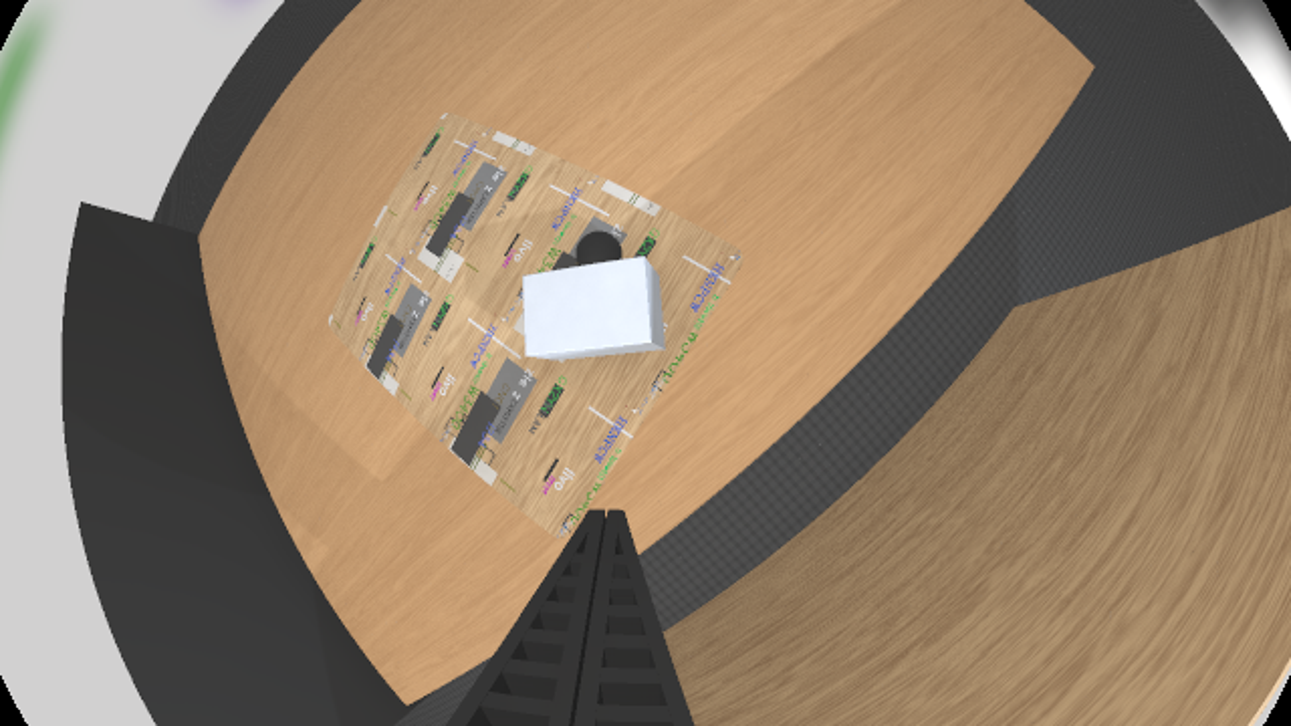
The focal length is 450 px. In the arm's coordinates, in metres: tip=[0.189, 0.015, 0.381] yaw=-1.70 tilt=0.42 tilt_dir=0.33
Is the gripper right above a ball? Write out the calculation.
Ball: at (598, 249)
Going straight down, the gripper lands at: (709, 424)
Gap right in the image ≈ -0.091 m
Gap up in the image ≈ 0.151 m
Image right, in the arm's axes = (cos(yaw), sin(yaw)) = (cos(-1.70), sin(-1.70)) = (-0.129, -0.992)
Image up, in the arm's axes = (-sin(yaw), cos(yaw)) = (0.992, -0.129)
Move = gap right × image right + gap up × image up = -0.091 × (-0.129, -0.992) + 0.151 × (0.992, -0.129) = (0.162, 0.071) m
Target = tip + move = (0.189, 0.015) + (0.162, 0.071) = (0.351, 0.086) m
Distance to move = √(0.162² + 0.071²) = 0.177 m
Lined up (within 0.02 m)? 0.177 ≥ 0.02, so no
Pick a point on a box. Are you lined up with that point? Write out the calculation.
Box: at (594, 311)
Going straight down, the gripper lands at: (709, 424)
Gap right in the image ≈ -0.086 m
Gap up in the image ≈ 0.092 m
Image right, in the arm's axes = (cos(yaw), sin(yaw)) = (cos(-1.70), sin(-1.70)) = (-0.129, -0.992)
Image up, in the arm's axes = (-sin(yaw), cos(yaw)) = (0.992, -0.129)
Move = gap right × image right + gap up × image up = -0.086 × (-0.129, -0.992) + 0.092 × (0.992, -0.129) = (0.102, 0.073) m
Target = tip + move = (0.189, 0.015) + (0.102, 0.073) = (0.291, 0.088) m
Distance to move = √(0.102² + 0.073²) = 0.125 m
Lined up (within 0.02 m)? 0.125 ≥ 0.02, so no
